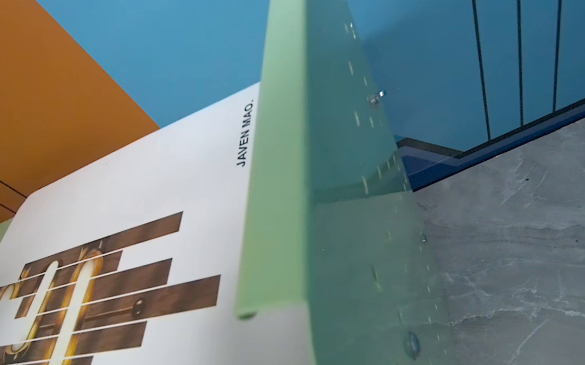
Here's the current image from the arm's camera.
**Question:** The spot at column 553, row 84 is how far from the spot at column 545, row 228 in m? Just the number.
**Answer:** 0.152

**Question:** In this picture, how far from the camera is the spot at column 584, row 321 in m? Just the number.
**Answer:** 0.319

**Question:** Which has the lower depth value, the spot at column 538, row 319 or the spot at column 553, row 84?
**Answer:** spot at column 538, row 319

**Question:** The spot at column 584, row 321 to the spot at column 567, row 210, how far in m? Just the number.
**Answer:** 0.112

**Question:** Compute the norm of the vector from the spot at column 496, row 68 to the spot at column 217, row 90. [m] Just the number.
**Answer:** 0.293

